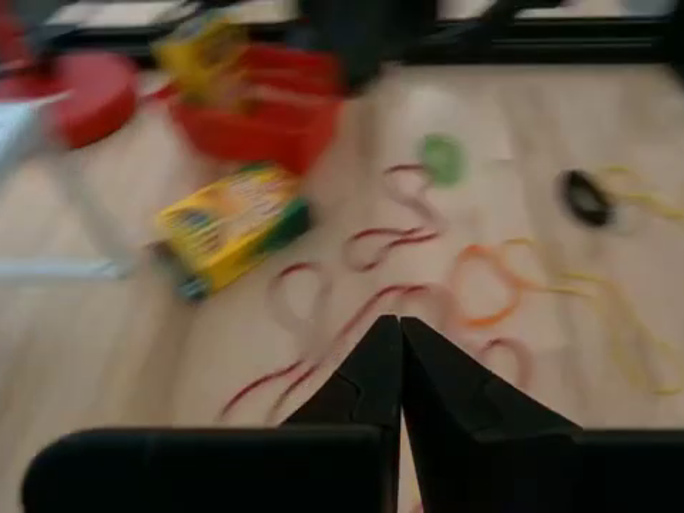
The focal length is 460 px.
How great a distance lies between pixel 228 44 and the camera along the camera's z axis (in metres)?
0.412

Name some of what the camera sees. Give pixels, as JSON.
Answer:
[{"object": "red basket", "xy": [262, 120]}]

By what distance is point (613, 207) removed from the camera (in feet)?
1.161

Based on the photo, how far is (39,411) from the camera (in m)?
0.286

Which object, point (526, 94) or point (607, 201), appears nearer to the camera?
point (607, 201)

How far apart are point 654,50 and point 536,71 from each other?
13.2cm

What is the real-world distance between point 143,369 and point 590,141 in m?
0.419

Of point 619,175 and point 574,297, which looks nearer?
point 574,297

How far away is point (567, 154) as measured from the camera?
0.410m

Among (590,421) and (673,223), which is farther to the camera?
(673,223)

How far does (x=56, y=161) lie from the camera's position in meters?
0.271

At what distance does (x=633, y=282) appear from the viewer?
0.319m

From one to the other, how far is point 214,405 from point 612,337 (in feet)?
0.841

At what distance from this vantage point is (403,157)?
0.419m

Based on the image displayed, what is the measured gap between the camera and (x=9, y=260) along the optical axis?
14.40 inches

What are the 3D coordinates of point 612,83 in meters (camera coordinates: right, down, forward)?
(0.288, -0.185, 0.480)

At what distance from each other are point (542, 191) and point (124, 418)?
0.350 meters

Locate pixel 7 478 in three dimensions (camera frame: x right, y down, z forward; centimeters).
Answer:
(-18.7, 12.4, 26.1)
